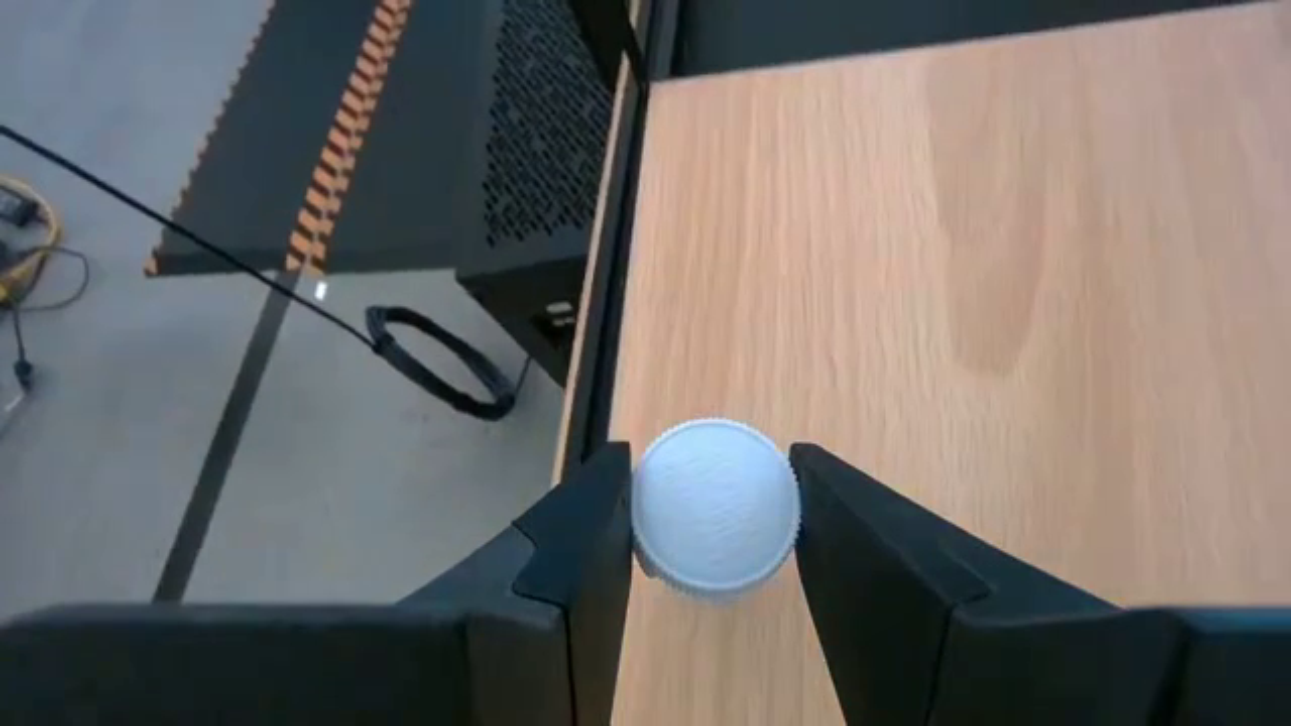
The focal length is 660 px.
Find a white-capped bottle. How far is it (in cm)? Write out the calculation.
Pixel: (715, 507)
Endpoints: (715, 418), (715, 597)
Size in pixels = 597 - 418 = 179 px
True size: about 2.6 cm
Distance = focal length * true size / size in pixels = 660 * 2.6 / 179 = 9.6 cm
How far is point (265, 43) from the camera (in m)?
1.985
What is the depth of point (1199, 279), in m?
0.164
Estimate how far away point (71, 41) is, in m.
2.303
